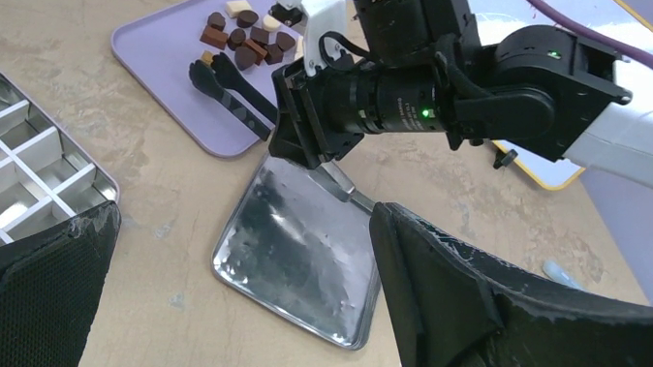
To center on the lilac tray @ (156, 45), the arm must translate left.
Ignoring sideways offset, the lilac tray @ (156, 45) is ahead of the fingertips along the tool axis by 15 inches.
